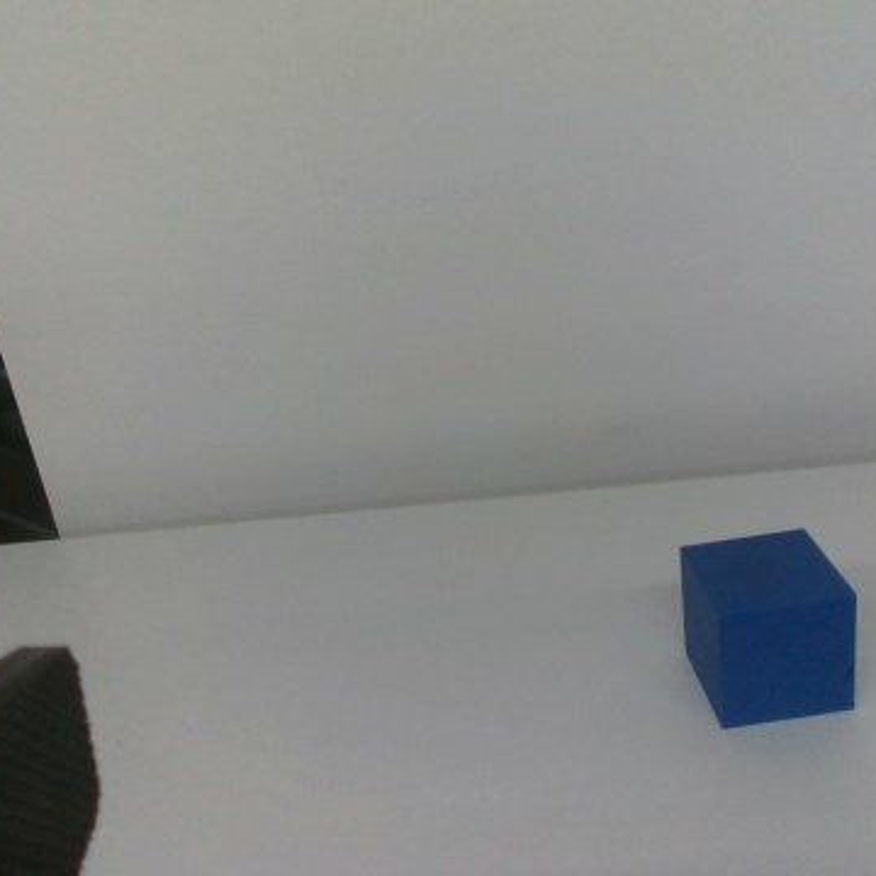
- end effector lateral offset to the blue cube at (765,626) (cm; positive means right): 9.8
